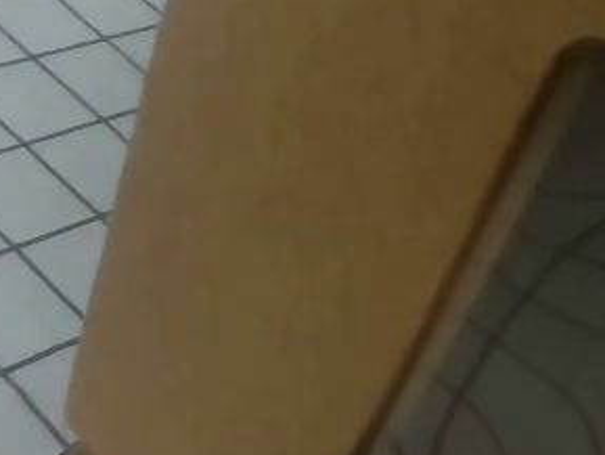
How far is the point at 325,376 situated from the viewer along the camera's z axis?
0.536ft

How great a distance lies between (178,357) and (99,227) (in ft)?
1.069

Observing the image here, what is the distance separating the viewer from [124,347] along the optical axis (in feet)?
0.616

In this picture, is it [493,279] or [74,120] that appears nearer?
[493,279]

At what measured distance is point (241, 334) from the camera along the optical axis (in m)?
0.171

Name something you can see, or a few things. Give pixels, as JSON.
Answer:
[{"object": "window", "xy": [603, 321]}]

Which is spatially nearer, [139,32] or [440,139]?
[440,139]

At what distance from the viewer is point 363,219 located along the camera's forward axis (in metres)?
0.152

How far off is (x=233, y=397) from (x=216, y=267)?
0.062 feet

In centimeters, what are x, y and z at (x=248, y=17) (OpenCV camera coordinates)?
(-0.7, -2.6, 15.6)

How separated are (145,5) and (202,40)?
0.500m

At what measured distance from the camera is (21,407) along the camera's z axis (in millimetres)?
416

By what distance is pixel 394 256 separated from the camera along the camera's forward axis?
0.151 m

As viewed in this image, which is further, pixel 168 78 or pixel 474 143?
pixel 168 78

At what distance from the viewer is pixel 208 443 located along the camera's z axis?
181 millimetres

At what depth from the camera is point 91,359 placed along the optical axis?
0.193m

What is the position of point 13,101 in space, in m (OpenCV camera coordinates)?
(-0.126, -0.055, 0.552)

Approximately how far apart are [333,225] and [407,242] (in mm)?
11
